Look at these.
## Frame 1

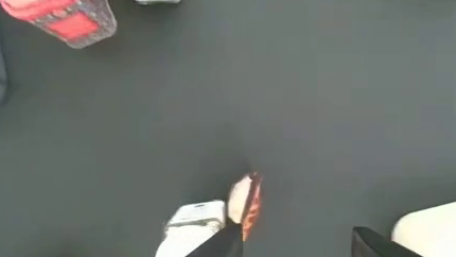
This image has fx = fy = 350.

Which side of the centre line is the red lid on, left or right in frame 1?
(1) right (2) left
(2)
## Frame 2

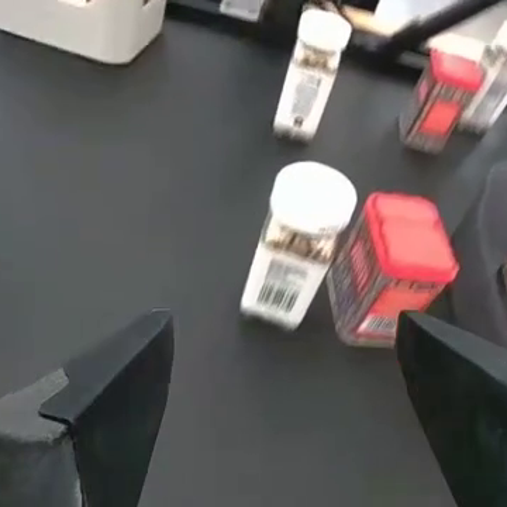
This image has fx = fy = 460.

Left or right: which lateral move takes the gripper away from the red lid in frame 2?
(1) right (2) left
(2)
